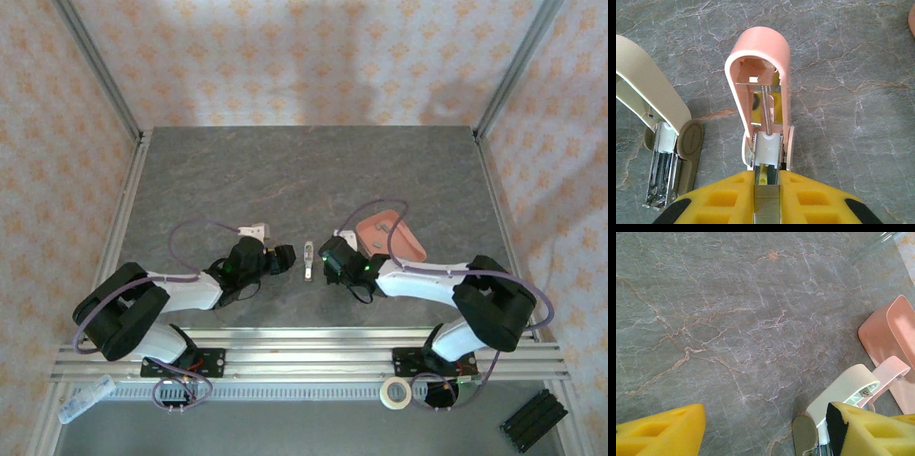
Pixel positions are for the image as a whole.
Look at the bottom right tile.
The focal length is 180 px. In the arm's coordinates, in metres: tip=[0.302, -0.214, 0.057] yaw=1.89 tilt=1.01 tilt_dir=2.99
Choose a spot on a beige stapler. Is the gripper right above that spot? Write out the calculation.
Beige stapler: at (844, 390)
Going straight down, the gripper lands at: (727, 415)
Gap right in the image ≈ 0.055 m
Gap up in the image ≈ 0.013 m
Image right, in the arm's axes = (cos(yaw), sin(yaw)) = (cos(1.89), sin(1.89)) = (-0.314, 0.949)
Image up, in the arm's axes = (-sin(yaw), cos(yaw)) = (-0.949, -0.314)
Move = gap right × image right + gap up × image up = 0.055 × (-0.314, 0.949) + 0.013 × (-0.949, -0.314) = (-0.030, 0.048) m
New position = tip + move = (0.302, -0.214) + (-0.030, 0.048) = (0.272, -0.166) m
Distance to move = √((-0.030)² + 0.048²) = 0.057 m
Lined up (within 0.02 m)? 0.057 ≥ 0.02, so no
